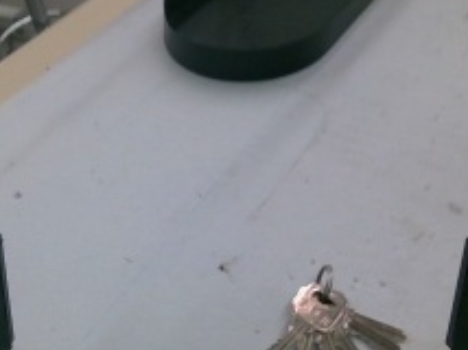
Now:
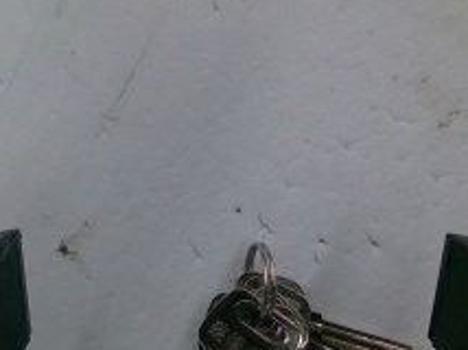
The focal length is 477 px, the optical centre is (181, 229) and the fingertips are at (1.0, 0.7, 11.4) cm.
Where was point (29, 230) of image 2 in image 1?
[205, 257]
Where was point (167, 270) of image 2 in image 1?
[275, 283]
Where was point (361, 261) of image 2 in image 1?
[376, 291]
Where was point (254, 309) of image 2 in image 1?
[322, 294]
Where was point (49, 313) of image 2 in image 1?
[209, 297]
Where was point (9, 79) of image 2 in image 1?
[205, 196]
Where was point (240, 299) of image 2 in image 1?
[314, 289]
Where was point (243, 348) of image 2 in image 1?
[314, 311]
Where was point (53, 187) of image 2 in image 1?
[220, 241]
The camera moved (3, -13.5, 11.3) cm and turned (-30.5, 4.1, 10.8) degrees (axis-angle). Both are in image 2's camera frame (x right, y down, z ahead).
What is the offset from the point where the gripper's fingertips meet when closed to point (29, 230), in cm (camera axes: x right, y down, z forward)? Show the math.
Same point in image 1: (205, 257)
Lens distortion: small
With the camera's turn undone = (205, 257) rotated by (30.5, -4.1, -10.8) degrees = (150, -16)
Disparity in y = -16 - 230 = -246 px
Pixels from centre = -16 - 229 = -245 px
Depth = (focal length × move down - pixels from centre × move ahead) / disparity = (477 × (-13.5) - (-245) × 11.3) / (-246) = (-6439.5 - (-2768.5)) / (-246) = -3671 / (-246) = 14.9 cm
Right of the camera = (x - centre x) × depth / focal length = (29 - 181) × 14.9 / 477 = -4.7 cm
Down from the camera = (y - centre y) × depth / focal length = (230 - 229) × 14.9 / 477 = 0.0 cm
From the fingertips = (right, down, depth) - fingertips = (-4.7, 0.0, 14.9) - (1.0, 0.7, 11.4) = (-5.7, -0.7, 3.5) cm
Would closing now pinch that exact spot? no
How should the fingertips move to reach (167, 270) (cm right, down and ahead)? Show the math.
Same point in image 1: (275, 283)
Lens distortion: small
With the camera's turn undone = (275, 283) rotated by (30.5, -4.1, -10.8) degrees = (230, 1)
Disparity in y = 1 - 270 = -269 px
Pixels from centre = 1 - 229 = -228 px
Depth = (focal length × move down - pixels from centre × move ahead) / disparity = (477 × (-13.5) - (-228) × 11.3) / (-269) = (-6439.5 - (-2576.4)) / (-269) = -3863.1 / (-269) = 14.4 cm
Right of the camera = (x - centre x) × depth / focal length = (167 - 181) × 14.4 / 477 = -0.4 cm
Down from the camera = (y - centre y) × depth / focal length = (270 - 229) × 14.4 / 477 = 1.2 cm
From the fingertips = (right, down, depth) - fingertips = (-0.4, 1.2, 14.4) - (1.0, 0.7, 11.4) = (-1.4, 0.5, 3.0) cm
Would closing now pinch that exact spot? no
